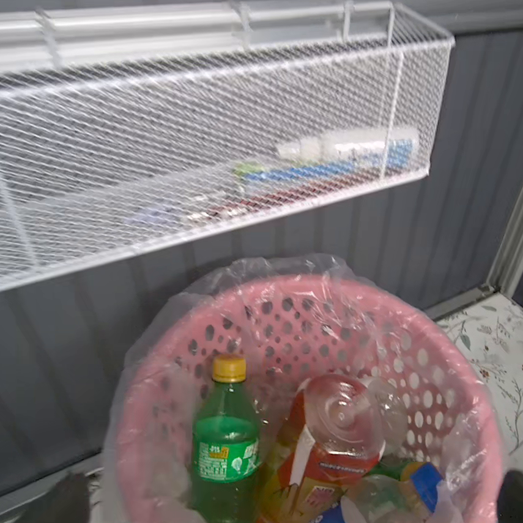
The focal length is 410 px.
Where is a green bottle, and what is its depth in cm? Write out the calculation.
Location: (226, 427)
Opposite edges: (192, 449), (257, 453)
Size in pixels = √((257 - 192)² + (453 - 449)²) = 65 px
Physical size ≈ 5.3 cm
Depth = focal length × physical size / size in pixels = 410 × 5.3 / 65 = 33.4 cm
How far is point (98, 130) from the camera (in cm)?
23.6
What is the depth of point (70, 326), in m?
0.436
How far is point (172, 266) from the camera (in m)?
0.457
